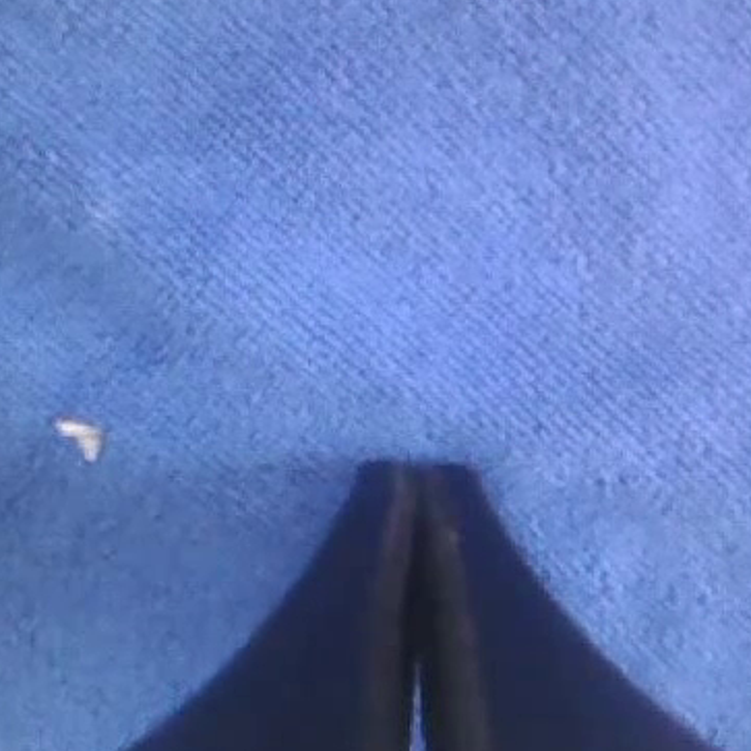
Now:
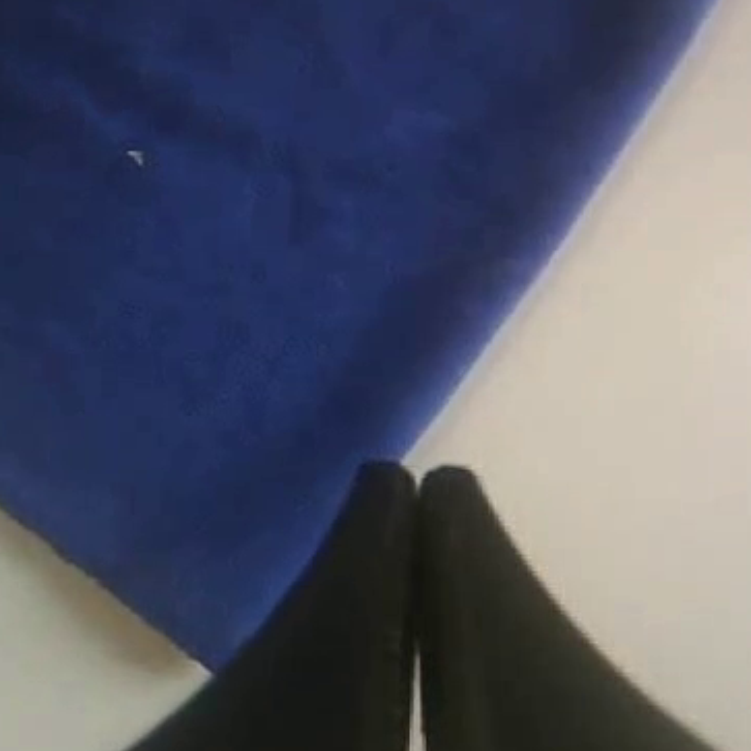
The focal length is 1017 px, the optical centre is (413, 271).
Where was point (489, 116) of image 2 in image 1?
out of view
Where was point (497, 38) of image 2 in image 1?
out of view
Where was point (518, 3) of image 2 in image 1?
out of view
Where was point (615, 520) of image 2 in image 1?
out of view
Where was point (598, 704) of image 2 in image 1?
on the gripper
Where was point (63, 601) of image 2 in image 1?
out of view
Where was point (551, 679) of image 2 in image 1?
on the gripper
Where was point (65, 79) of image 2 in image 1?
out of view
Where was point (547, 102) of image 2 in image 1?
out of view
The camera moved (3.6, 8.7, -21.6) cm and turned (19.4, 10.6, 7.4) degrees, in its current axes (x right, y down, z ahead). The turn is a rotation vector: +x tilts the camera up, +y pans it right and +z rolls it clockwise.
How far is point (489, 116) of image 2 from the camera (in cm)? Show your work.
Same point in image 1: out of view, so can't triangulate
Estimated depth ~ 32.8 cm
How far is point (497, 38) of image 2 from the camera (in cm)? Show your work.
Same point in image 1: out of view, so can't triangulate
Estimated depth ~ 33.2 cm
